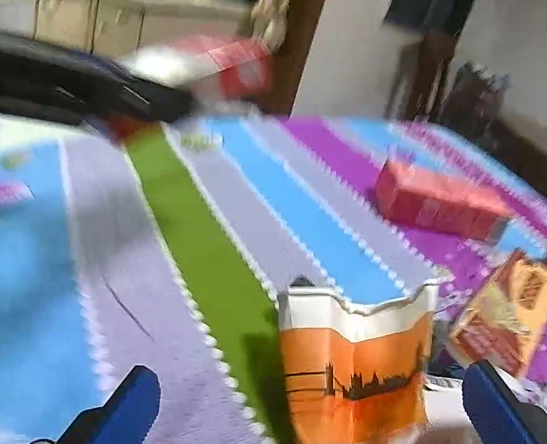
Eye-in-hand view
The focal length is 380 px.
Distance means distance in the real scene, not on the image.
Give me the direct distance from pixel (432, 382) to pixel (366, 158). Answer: 308 millimetres
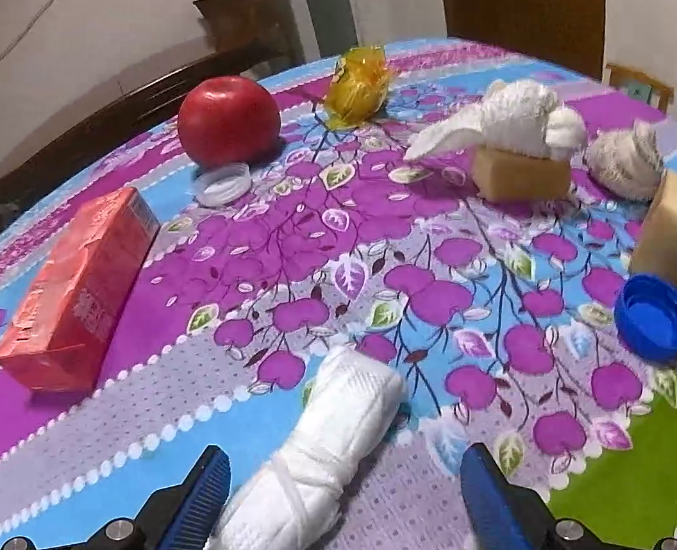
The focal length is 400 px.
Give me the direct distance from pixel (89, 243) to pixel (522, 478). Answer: 231 millimetres
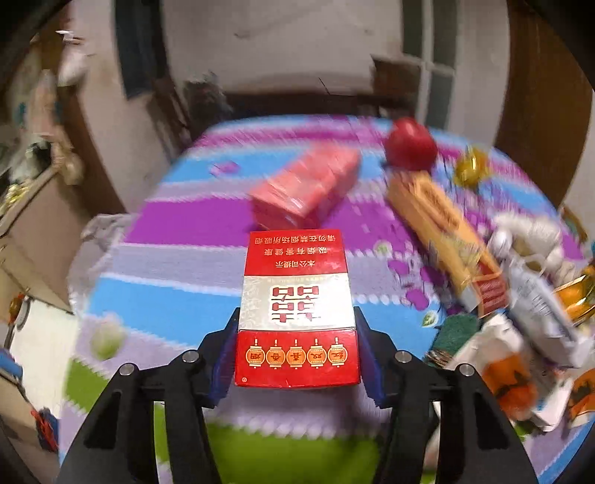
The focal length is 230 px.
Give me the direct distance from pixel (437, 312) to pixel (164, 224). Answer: 300 millimetres
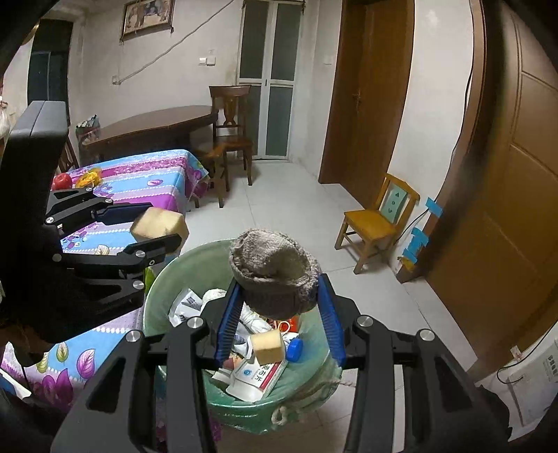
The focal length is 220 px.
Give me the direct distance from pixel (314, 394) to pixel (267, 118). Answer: 2450 millimetres
